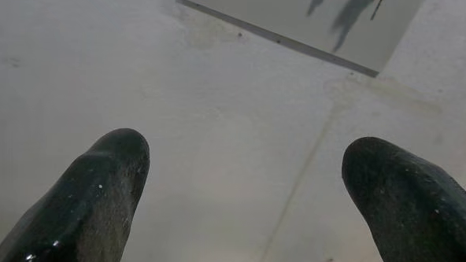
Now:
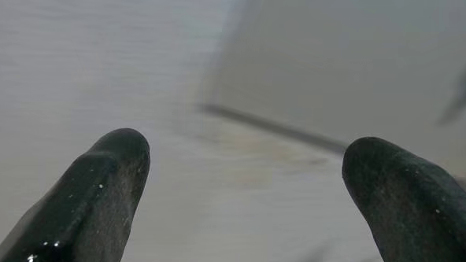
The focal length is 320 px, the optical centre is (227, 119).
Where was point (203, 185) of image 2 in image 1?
[212, 46]
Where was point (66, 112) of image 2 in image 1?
[158, 3]
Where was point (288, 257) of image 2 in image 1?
[254, 98]
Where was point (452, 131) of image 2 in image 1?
[334, 29]
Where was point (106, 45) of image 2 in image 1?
out of view
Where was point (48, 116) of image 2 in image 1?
[151, 4]
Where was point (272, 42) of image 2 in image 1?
out of view
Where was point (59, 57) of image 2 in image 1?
out of view
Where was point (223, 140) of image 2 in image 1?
[223, 23]
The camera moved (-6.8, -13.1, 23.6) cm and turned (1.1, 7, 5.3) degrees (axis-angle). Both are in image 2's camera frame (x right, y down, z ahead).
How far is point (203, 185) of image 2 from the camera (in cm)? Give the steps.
Match in image 1: (212, 46)
Lens distortion: small
With the camera's turn undone = (212, 46) rotated by (-1.1, -7, -5.3) degrees = (166, 55)
Parallax in y = 55 - 185 = -130 px
Pixels from centre = 55 - 119 = -64 px
Depth = (focal length * move down - pixels from centre * move ahead) / parallax = (320 * (-13.1) - (-64) * 23.6) / (-130) = (-4192 - (-1510.4)) / (-130) = -2681.6 / (-130) = 20.6 cm
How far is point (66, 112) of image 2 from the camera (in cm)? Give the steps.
Match in image 1: (158, 3)
Lens distortion: small
With the camera's turn undone = (158, 3) rotated by (-1.1, -7, -5.3) degrees = (106, 15)
Parallax in y = 15 - 112 = -97 px
Pixels from centre = 15 - 119 = -104 px
Depth = (focal length * move down - pixels from centre * move ahead) / parallax = (320 * (-13.1) - (-104) * 23.6) / (-97) = (-4192 - (-2454.4)) / (-97) = -1737.6 / (-97) = 17.9 cm
